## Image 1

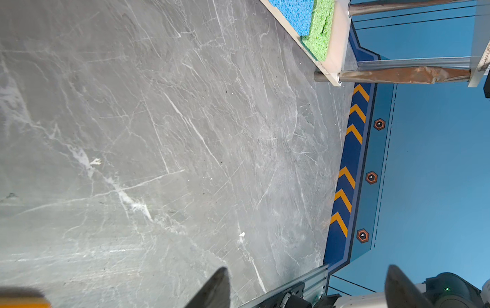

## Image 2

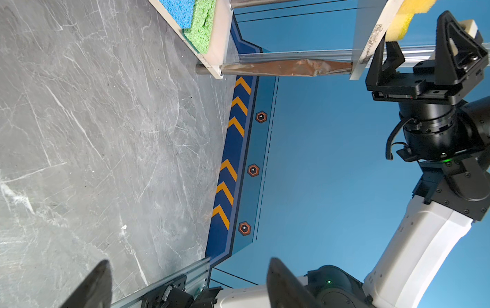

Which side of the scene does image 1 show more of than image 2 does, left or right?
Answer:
left
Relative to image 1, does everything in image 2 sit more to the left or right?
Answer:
left
